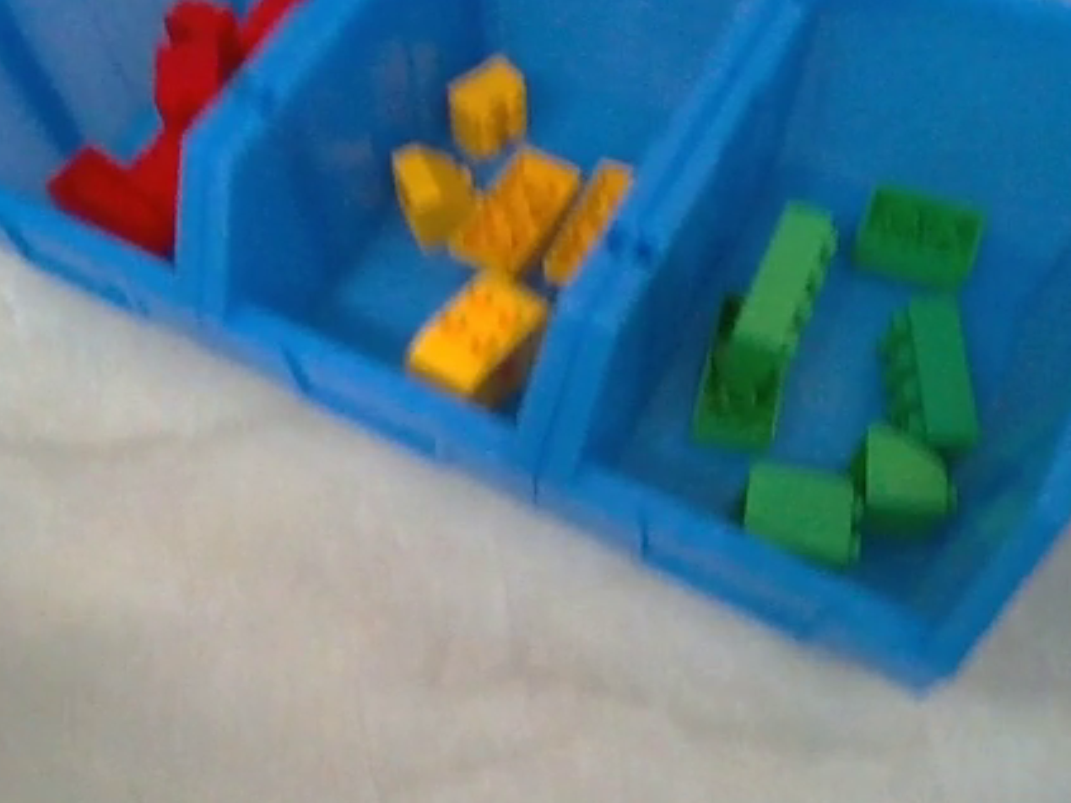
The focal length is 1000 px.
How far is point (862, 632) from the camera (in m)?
0.33
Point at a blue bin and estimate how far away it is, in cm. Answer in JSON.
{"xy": [1054, 115], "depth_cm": 38.2}
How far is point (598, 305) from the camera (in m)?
0.32
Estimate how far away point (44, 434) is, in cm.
44.5
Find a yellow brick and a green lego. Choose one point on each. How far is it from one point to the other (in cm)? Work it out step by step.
Yellow brick: at (492, 94), depth ≈ 46.3 cm
Green lego: at (912, 239), depth ≈ 42.7 cm
Gap in the image plane ≈ 19.5 cm
Depth gap = 46.3 − 42.7 = 3.6 cm
Total distance = √(gap in the image plane² + depth gap²) = √(19.5² + 3.6²) = 19.8 cm
